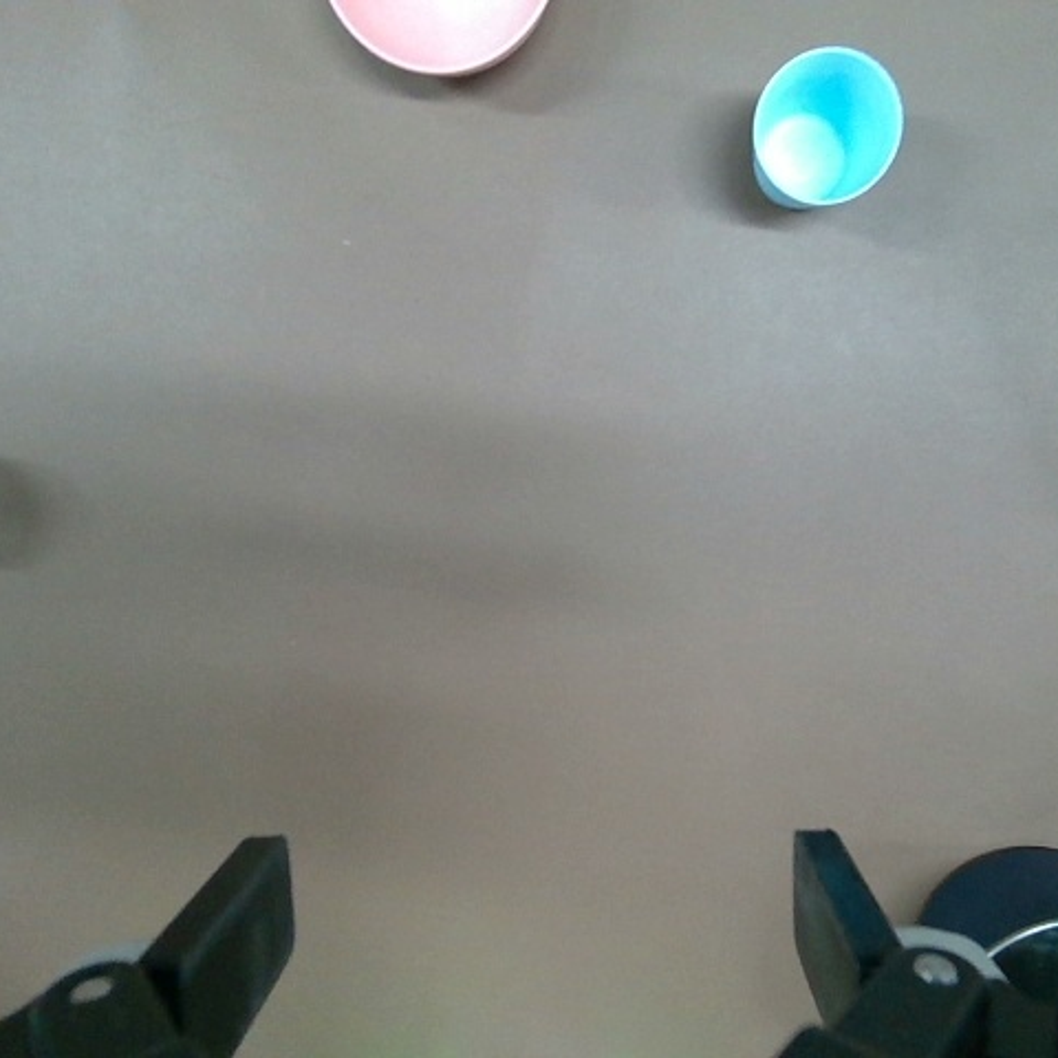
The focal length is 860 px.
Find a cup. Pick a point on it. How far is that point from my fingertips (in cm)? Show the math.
Where the fingertips would meet: pixel (546, 843), depth ≈ 16.4 cm
Cup: pixel (829, 115), depth ≈ 49.6 cm
Ahead = object depth - fingertip depth = 49.6 - 16.4 = 33.2 cm
Right of the fingertips ≈ 14.4 cm
Down from the fingertips ≈ -30.4 cm
Straight-line distance = sqrt(ahead^2 + right^2 + down^2) = sqrt(33.2^2 + 14.4^2 + (-30.4)^2) = 47.3 cm
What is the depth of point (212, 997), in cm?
11.9
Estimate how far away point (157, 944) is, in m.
0.116
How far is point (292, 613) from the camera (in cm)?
59.2
